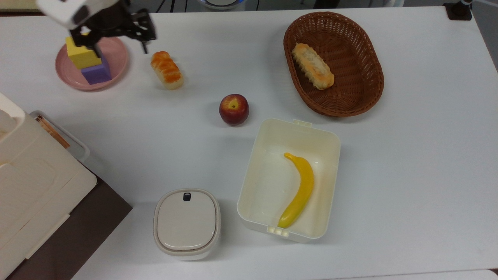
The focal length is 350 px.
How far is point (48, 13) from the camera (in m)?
0.505
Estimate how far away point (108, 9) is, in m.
0.556
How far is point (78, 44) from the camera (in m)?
0.650
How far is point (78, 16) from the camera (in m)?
0.516
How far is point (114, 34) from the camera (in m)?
0.643
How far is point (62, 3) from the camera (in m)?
0.501
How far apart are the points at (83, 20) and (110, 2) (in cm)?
10.7
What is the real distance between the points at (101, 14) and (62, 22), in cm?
7.1
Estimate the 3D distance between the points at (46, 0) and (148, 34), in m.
0.186
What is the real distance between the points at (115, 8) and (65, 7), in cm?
8.3
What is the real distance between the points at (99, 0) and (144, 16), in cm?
10.8
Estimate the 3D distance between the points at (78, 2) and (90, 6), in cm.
1.9
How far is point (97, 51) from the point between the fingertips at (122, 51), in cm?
4.9
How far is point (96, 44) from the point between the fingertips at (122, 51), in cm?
5.1
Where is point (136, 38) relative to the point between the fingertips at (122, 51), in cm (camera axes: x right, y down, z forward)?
4.4, -1.3, -4.9
